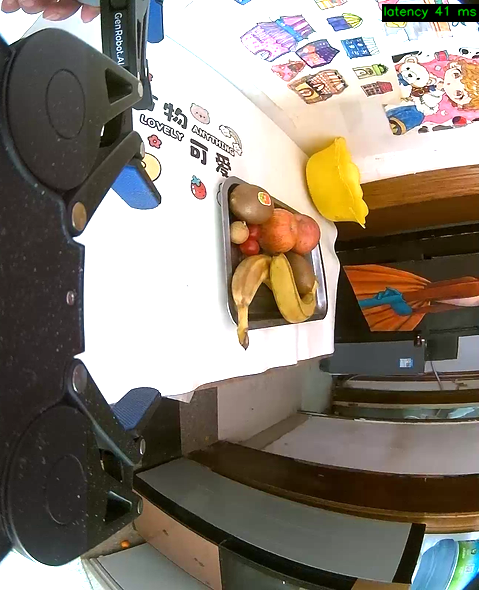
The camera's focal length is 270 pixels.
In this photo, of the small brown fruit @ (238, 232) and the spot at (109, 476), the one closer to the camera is the spot at (109, 476).
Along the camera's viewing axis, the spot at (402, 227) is 71.9 cm out.
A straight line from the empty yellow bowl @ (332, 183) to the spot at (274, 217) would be 23.5 cm long.
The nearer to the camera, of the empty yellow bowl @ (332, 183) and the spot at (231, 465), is the empty yellow bowl @ (332, 183).
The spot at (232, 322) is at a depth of 34.4 cm.
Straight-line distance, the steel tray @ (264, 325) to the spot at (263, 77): 42.3 cm.
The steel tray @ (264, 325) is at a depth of 37.2 cm.
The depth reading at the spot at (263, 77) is 36.7 cm.
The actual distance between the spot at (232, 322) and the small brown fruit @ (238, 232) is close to 11.2 cm.
